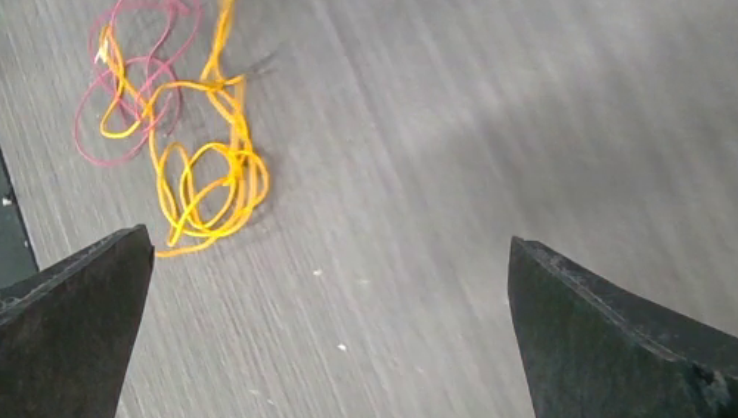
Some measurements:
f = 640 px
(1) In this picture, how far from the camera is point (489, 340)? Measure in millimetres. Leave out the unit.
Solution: 261
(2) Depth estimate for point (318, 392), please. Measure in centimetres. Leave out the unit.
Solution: 29.5
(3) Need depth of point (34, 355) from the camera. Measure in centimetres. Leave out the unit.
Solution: 9.4
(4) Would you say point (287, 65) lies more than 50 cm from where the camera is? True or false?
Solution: False
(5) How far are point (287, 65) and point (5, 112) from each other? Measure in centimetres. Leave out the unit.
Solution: 19.4
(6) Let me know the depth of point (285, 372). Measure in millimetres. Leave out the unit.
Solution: 301
